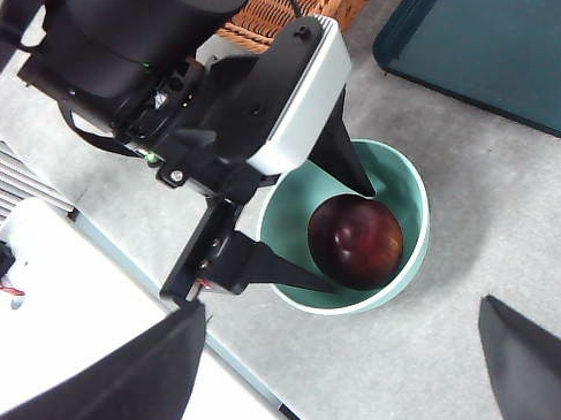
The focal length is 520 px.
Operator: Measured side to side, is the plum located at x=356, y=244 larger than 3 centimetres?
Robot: Yes
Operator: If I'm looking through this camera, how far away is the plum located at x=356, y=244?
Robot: Approx. 31.1 centimetres
